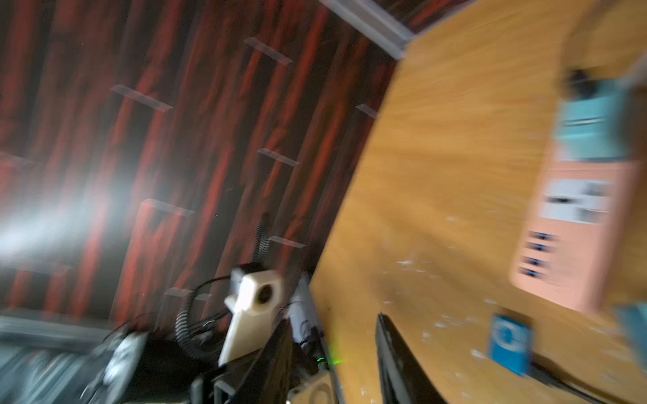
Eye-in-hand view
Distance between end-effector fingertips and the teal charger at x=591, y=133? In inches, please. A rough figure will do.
8 inches.
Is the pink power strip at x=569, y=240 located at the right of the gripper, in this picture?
Yes.
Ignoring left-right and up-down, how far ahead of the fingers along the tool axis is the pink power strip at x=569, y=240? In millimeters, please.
83 millimeters.
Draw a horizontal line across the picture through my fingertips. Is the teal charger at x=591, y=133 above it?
Yes.
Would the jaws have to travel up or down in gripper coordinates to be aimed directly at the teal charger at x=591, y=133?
Up.
